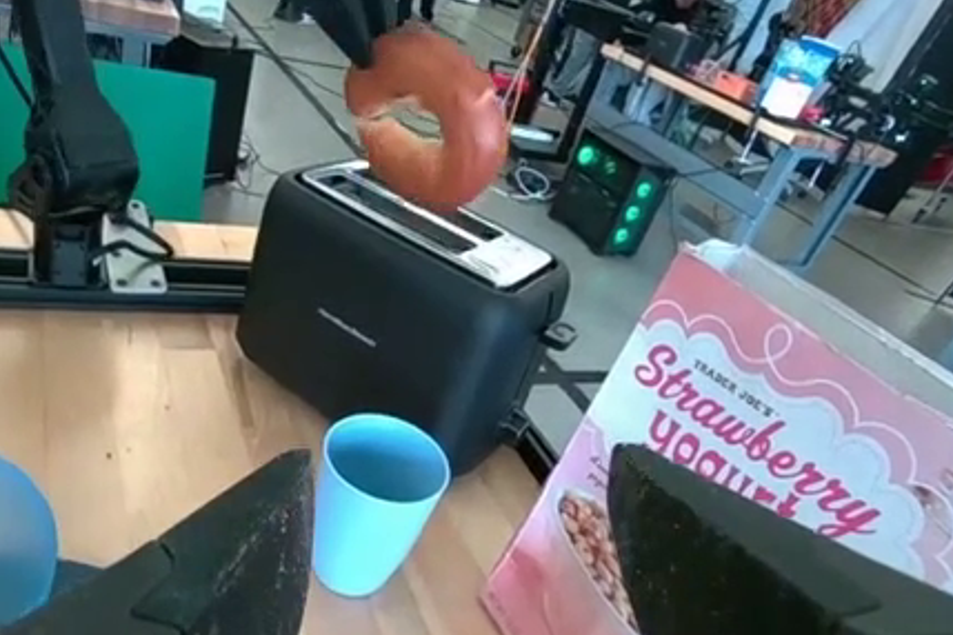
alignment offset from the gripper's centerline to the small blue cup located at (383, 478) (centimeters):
1 to the left and 18 down
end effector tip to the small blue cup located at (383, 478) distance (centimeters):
37
